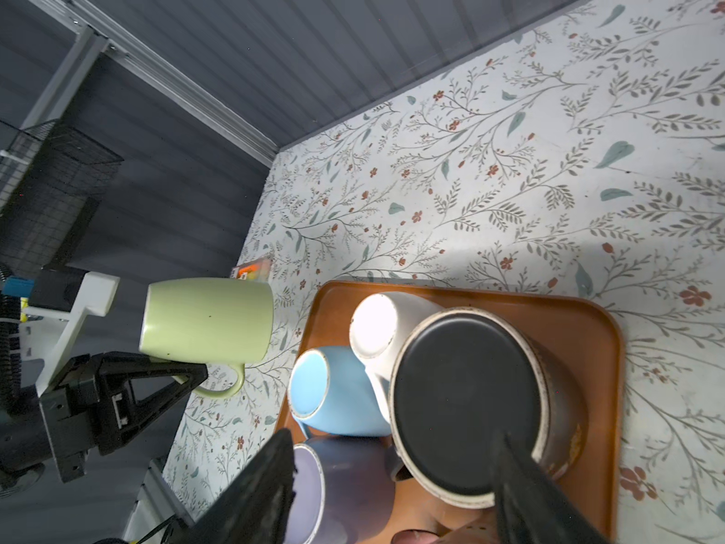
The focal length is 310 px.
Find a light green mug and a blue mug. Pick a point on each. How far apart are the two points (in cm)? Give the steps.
Light green mug: pixel (208, 322), depth: about 28.1 cm
Blue mug: pixel (333, 404), depth: about 26.1 cm
Gap across the image: about 13.3 cm
Depth gap = 28.1 - 26.1 = 2.0 cm
Total distance = sqrt(gap across the image^2 + depth gap^2) = sqrt(13.3^2 + 2.0^2) = 13.4 cm
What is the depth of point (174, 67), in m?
0.673
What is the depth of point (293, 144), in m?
0.798
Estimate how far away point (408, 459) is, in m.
0.186
